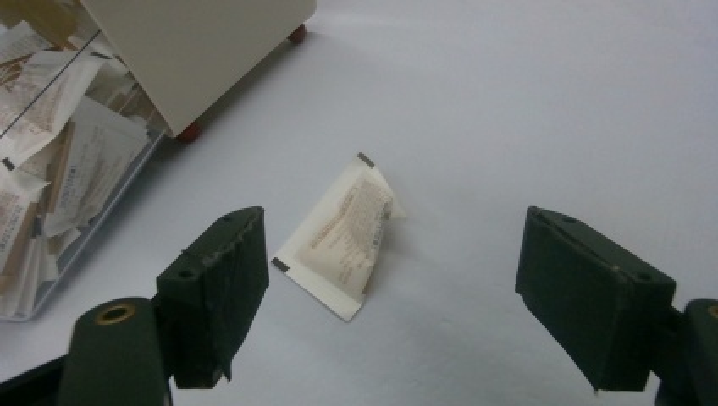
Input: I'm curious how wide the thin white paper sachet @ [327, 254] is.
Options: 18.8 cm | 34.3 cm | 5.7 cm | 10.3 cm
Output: 5.7 cm
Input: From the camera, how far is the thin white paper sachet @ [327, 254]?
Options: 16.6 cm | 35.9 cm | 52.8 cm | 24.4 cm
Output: 16.6 cm
